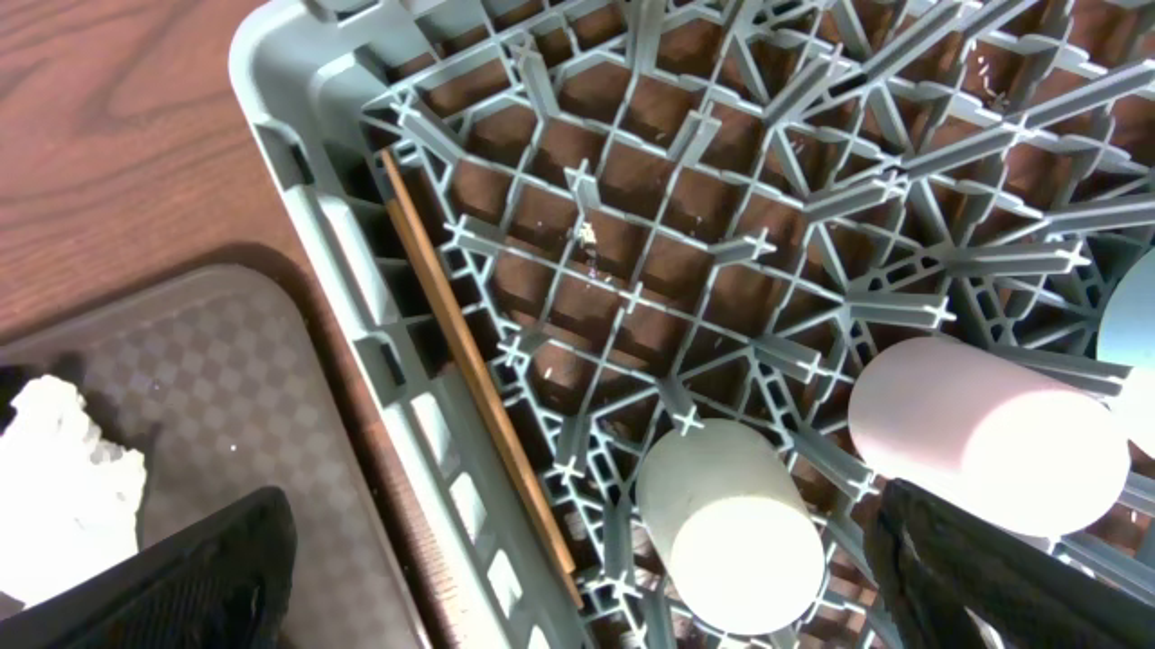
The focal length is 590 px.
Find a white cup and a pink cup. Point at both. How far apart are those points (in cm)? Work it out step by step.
White cup: pixel (733, 530), depth ≈ 22.0 cm
Pink cup: pixel (984, 442), depth ≈ 21.2 cm
Gap across the image ≈ 9.7 cm
Depth gap = 22.0 - 21.2 = 0.8 cm
Distance = √(gap across the image² + depth gap²) = √(9.7² + 0.8²) = 9.7 cm
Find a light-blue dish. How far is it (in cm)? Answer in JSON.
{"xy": [1139, 334], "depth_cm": 25.7}
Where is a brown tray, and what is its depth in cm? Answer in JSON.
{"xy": [237, 397], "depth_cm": 34.0}
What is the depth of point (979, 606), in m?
0.072
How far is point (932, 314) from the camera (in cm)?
25.1
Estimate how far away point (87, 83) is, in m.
0.340
